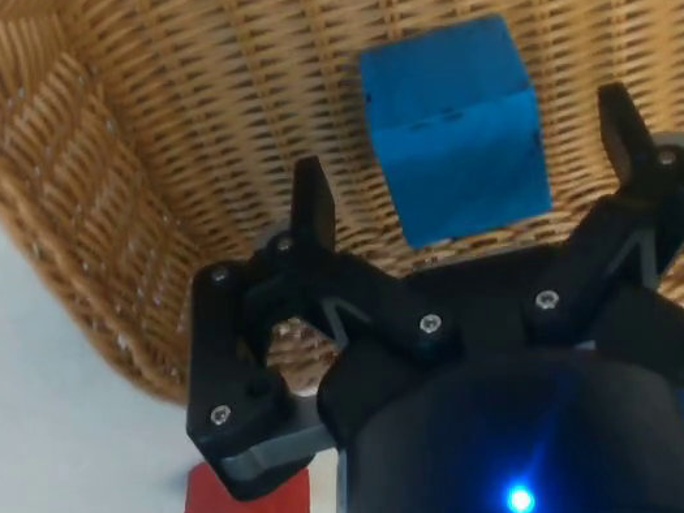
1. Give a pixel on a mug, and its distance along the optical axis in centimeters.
No mug in this image.
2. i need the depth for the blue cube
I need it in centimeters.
24.0 cm.
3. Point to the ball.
Can't see any ball.
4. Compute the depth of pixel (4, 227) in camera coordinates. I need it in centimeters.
25.5 cm.
